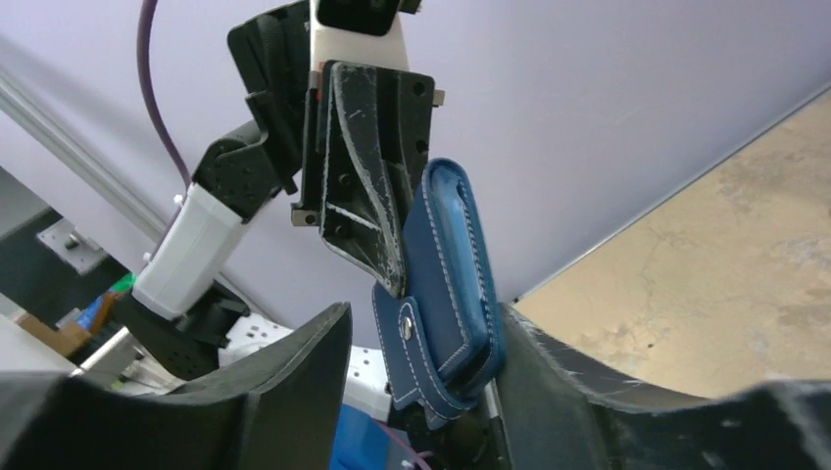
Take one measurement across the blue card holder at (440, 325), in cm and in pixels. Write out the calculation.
Actual span ≈ 8.5 cm
Opposite edges: (413, 199), (458, 415)
Apparent span = √((458 − 413)² + (415 − 199)²) = 221 px
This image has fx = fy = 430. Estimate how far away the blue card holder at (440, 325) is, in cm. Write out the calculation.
Depth = focal length × actual span ÷ apparent span = 430 × 8.5 ÷ 221 = 16.5 cm
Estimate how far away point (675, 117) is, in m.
0.656
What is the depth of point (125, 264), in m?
0.876
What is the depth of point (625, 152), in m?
0.676
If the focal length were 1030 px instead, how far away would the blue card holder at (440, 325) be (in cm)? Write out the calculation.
Depth = focal length × actual span ÷ apparent span = 1030 × 8.5 ÷ 221 = 39.6 cm
